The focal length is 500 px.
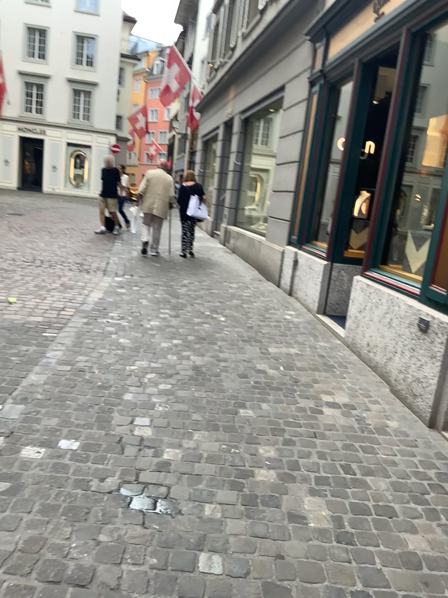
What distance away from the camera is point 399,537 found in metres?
2.05

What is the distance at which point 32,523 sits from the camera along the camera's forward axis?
6.24 feet

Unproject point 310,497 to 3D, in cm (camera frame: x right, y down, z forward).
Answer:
(39, 93, 226)

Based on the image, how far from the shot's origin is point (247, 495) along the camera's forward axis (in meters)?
2.23

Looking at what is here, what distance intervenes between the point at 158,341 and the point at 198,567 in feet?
8.32

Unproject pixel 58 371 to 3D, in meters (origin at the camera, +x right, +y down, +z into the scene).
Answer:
(-1.10, 0.53, 3.32)

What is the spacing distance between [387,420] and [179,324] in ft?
7.25

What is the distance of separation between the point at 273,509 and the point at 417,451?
107 cm

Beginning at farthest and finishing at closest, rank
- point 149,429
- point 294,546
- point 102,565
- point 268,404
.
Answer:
point 268,404
point 149,429
point 294,546
point 102,565

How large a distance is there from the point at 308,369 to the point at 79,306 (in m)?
2.31

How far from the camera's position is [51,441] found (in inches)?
97.0

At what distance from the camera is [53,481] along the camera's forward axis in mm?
2166

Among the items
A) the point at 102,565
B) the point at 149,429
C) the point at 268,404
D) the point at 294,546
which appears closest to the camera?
the point at 102,565

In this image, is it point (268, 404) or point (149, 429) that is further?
point (268, 404)

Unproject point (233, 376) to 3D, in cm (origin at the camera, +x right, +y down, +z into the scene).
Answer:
(7, 61, 364)

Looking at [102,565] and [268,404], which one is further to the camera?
[268,404]

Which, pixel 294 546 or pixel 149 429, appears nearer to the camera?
pixel 294 546

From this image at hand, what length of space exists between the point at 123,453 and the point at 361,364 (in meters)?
2.39

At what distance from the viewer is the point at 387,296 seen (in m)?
3.86

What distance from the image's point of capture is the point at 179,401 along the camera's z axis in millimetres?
3125

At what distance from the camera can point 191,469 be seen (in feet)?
7.85

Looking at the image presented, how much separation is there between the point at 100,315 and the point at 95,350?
36.4 inches

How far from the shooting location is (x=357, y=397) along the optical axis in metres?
3.45
